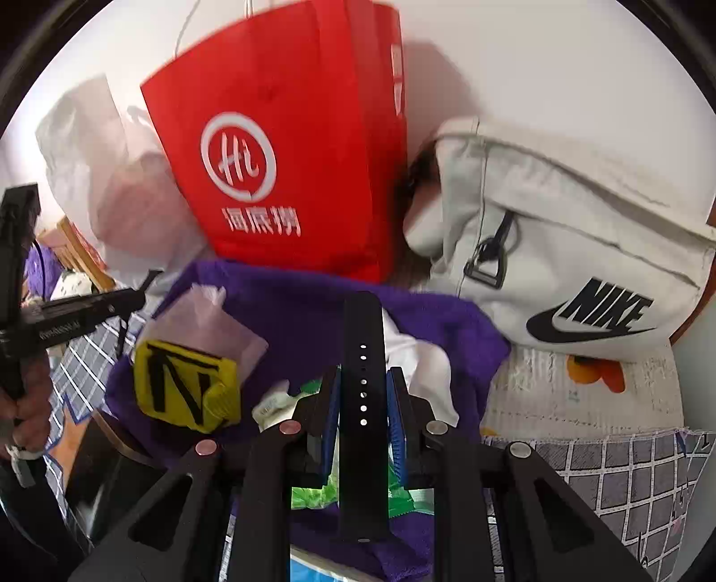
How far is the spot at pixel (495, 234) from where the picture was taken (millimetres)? 184
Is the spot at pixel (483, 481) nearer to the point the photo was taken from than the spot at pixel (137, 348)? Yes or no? yes
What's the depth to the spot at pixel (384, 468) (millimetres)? 92
